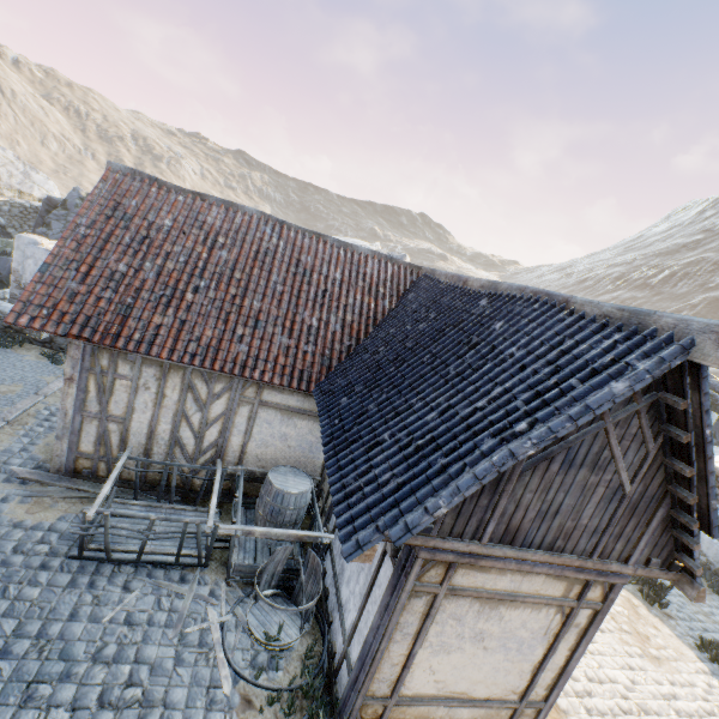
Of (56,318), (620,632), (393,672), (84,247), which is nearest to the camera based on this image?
(393,672)

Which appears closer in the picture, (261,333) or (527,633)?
(527,633)

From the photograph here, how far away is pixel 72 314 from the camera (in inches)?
264

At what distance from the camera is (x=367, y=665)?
4.73 meters

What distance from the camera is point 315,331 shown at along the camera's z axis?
8408 mm

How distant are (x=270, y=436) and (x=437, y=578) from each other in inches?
181

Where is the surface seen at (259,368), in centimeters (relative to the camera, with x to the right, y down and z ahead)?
(-197, 17, 751)

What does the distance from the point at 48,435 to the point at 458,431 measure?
357 inches

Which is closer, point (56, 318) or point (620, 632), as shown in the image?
point (56, 318)

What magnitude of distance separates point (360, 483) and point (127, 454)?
5.00m

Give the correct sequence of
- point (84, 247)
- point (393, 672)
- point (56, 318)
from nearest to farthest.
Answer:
point (393, 672)
point (56, 318)
point (84, 247)

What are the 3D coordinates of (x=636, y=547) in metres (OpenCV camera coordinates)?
(3.49, 2.36, 4.92)

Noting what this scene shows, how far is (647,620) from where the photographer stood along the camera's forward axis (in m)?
9.10

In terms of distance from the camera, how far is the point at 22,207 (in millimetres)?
21669

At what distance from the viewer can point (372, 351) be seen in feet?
25.5

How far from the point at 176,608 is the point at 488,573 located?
4.62 meters

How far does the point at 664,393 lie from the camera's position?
4172 mm

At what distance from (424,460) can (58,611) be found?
546 cm

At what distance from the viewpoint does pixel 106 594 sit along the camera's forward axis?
564 centimetres

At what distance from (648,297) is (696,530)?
305ft

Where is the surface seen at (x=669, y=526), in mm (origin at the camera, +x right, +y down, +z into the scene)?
(3937, 2125, 4971)

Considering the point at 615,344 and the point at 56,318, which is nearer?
the point at 615,344

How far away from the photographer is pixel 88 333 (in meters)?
6.65
